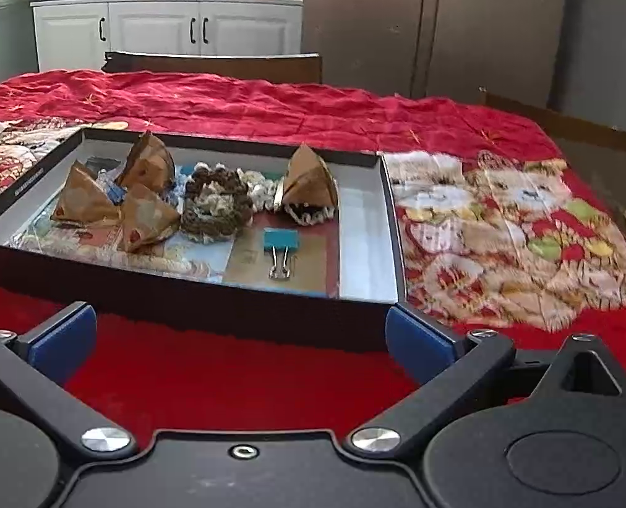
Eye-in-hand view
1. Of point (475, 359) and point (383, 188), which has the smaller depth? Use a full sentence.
Between point (383, 188) and point (475, 359), the nearer to the camera turns out to be point (475, 359).
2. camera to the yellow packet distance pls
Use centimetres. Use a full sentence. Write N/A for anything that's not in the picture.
N/A
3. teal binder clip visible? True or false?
true
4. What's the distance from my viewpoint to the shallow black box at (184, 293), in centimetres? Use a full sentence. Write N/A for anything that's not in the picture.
The picture puts the shallow black box at (184, 293) at a depth of 27.1 cm.
